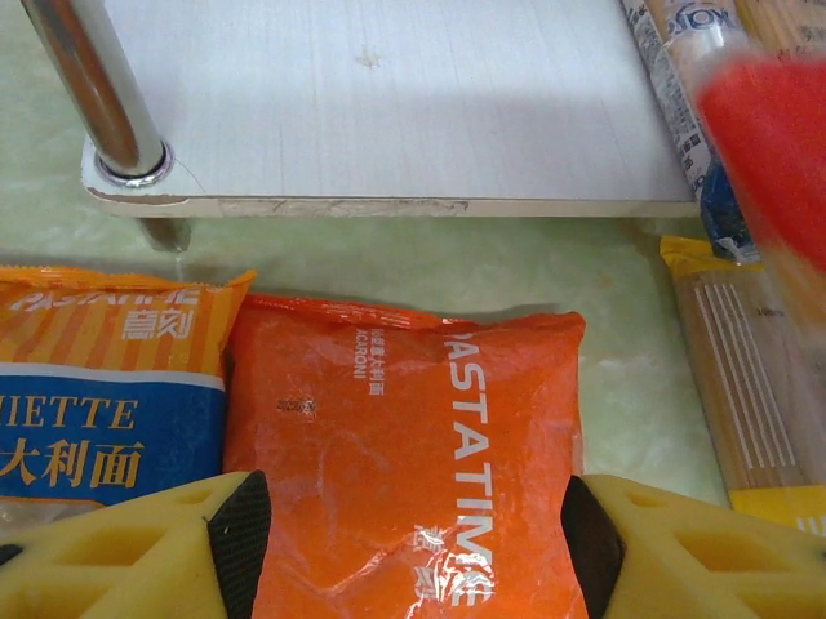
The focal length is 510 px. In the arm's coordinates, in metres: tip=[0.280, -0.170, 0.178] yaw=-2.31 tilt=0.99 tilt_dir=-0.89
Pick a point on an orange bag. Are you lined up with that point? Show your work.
Orange bag: pixel (402, 427)
Spot straight below the gripper: (354, 511)
Error right in the image: about 0.017 m
Error up in the image: about 0.033 m
Image right, in the arm's axes = (cos(yaw), sin(yaw)) = (cos(-2.31), sin(-2.31)) = (-0.674, -0.739)
Image up, in the arm's axes = (-sin(yaw), cos(yaw)) = (0.739, -0.674)
Move = error right * image right + error up * image up = 0.017 * (-0.674, -0.739) + 0.033 * (0.739, -0.674) = (0.013, -0.035) m
Goal = tip + move = (0.280, -0.170) + (0.013, -0.035) = (0.293, -0.205) m
Distance to move = sqrt(0.013^2 + (-0.035)^2) = 0.037 m
Lined up (within 0.02 m)? 0.037 >= 0.02, so no
